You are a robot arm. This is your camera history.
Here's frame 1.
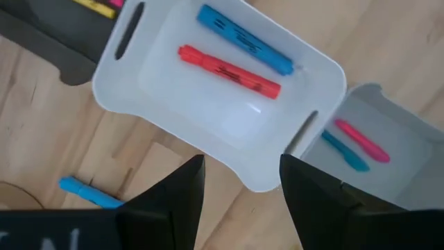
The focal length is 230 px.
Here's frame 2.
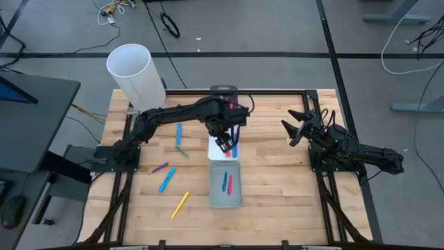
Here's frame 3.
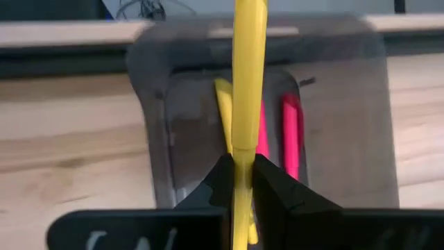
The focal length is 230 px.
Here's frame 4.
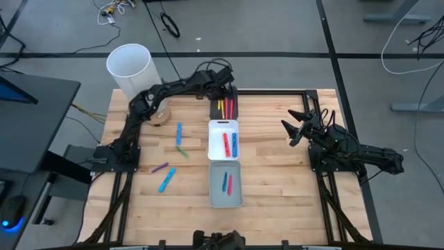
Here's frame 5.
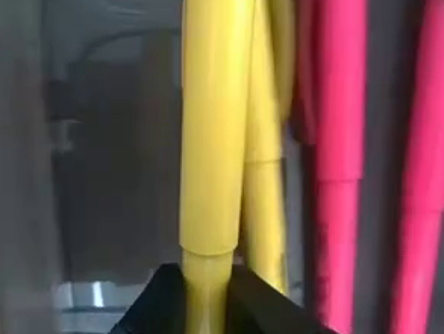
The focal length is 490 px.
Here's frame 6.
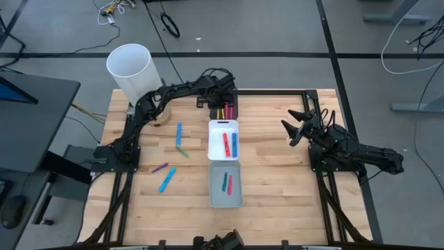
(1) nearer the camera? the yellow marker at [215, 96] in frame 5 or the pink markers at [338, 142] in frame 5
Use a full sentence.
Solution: Looking at the yellow marker at [215, 96] in frame 5 and the pink markers at [338, 142] in frame 5, what sits nearer the lens is the yellow marker.
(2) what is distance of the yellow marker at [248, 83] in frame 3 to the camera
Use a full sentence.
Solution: By my estimate, the yellow marker at [248, 83] in frame 3 is 77 millimeters from the camera.
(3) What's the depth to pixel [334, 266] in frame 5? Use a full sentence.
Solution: Seen from the camera, pixel [334, 266] in frame 5 lies at a depth of 140 millimeters.
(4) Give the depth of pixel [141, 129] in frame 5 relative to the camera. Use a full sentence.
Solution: The depth of pixel [141, 129] in frame 5 is 128 millimeters.
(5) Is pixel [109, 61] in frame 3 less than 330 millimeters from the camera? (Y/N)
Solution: Y
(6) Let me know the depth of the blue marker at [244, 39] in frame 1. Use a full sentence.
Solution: From where the picture was taken, the blue marker at [244, 39] in frame 1 is about 239 millimeters away.
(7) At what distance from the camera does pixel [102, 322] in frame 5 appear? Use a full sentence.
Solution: Looking through the camera, pixel [102, 322] in frame 5 is about 132 millimeters away.
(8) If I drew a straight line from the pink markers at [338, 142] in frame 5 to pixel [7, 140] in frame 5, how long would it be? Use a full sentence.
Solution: The Euclidean distance from the pink markers at [338, 142] in frame 5 to pixel [7, 140] in frame 5 measures 87 millimeters.
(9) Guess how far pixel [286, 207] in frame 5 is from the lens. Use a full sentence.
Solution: Seen from the camera, pixel [286, 207] in frame 5 lies at a depth of 140 millimeters.
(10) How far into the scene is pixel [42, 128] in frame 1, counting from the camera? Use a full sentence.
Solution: In camera coordinates, pixel [42, 128] in frame 1 has a depth of 287 millimeters.
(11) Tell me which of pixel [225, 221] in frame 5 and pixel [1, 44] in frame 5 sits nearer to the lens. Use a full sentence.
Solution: Comparing how far pixel [225, 221] in frame 5 and pixel [1, 44] in frame 5 are from the camera, the nearer is pixel [225, 221] in frame 5.
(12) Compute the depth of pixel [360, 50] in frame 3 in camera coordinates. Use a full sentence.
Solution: Pixel [360, 50] in frame 3 lies at roughly 197 millimeters from the camera.
